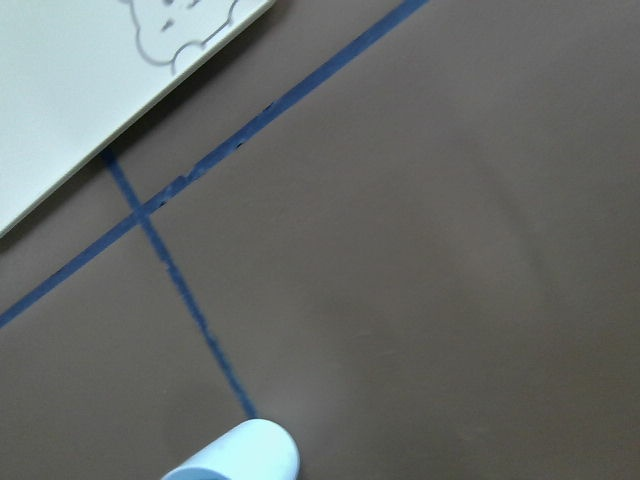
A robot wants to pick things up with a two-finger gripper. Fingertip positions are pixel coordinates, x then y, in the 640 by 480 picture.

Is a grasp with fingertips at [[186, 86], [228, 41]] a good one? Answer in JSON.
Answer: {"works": false, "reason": "finger_hits_object"}

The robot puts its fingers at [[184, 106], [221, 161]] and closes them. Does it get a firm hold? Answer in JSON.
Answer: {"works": false, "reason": "misses"}

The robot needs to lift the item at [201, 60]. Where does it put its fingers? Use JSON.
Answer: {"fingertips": [[199, 48], [218, 79]]}

